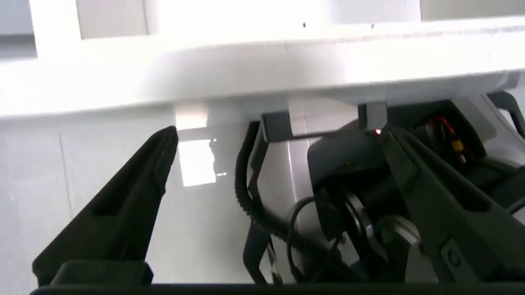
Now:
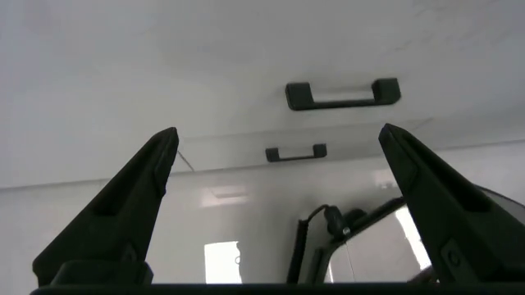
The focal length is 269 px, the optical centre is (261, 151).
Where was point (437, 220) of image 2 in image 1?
on the gripper
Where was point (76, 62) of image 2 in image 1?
out of view
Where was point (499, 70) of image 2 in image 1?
out of view
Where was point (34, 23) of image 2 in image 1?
out of view
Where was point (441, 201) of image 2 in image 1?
on the gripper
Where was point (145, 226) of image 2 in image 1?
on the gripper
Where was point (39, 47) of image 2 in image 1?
out of view
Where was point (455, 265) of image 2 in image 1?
on the gripper
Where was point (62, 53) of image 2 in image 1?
out of view
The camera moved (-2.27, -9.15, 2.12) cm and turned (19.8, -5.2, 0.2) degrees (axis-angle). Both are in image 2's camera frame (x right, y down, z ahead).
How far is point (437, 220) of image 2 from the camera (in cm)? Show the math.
Match in image 1: it moves with the camera, so can't triangulate
Depth by eye ≈ 8.8 cm
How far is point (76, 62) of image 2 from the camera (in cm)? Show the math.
Match in image 1: out of view, so can't triangulate
Depth by eye ≈ 16.2 cm
